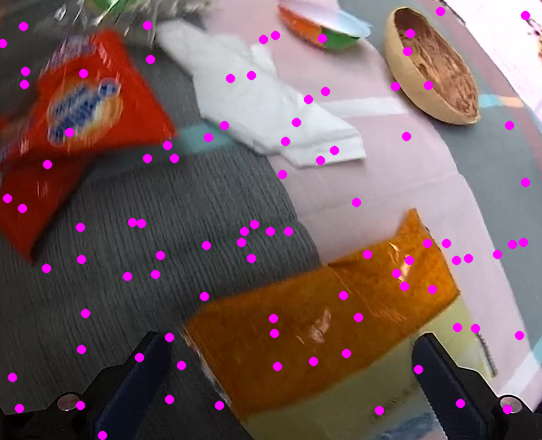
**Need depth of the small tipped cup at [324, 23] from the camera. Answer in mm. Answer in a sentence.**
The camera sees the small tipped cup at [324, 23] at a depth of 183 mm.

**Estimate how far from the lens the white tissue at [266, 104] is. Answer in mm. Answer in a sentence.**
The depth at the white tissue at [266, 104] is 154 mm.

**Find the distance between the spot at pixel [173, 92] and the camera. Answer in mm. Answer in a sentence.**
The spot at pixel [173, 92] is at a depth of 157 mm.

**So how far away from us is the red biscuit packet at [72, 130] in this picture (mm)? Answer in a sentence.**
Looking through the camera, the red biscuit packet at [72, 130] is about 97 mm away.

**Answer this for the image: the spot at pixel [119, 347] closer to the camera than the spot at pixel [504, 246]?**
yes

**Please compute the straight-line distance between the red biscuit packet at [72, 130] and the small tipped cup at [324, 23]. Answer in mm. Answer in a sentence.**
Going straight from the red biscuit packet at [72, 130] to the small tipped cup at [324, 23] covers 167 mm.

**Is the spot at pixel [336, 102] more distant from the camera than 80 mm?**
yes

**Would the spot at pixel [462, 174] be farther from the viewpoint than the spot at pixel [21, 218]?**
yes

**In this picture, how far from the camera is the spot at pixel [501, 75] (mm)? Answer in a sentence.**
The distance from the camera to the spot at pixel [501, 75] is 312 mm.

